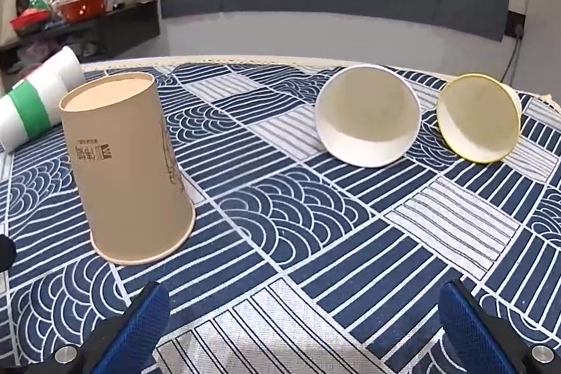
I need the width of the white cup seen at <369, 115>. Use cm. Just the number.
7.5

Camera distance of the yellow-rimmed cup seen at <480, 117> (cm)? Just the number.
25.0

